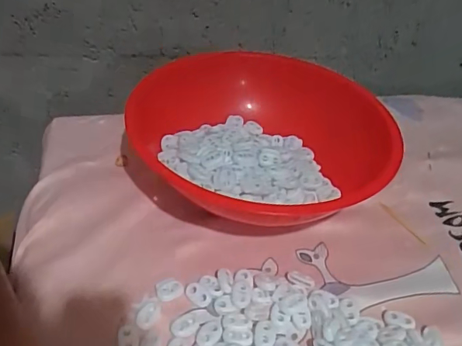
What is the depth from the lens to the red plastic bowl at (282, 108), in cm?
44.5
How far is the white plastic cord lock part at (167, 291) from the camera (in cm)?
35.9
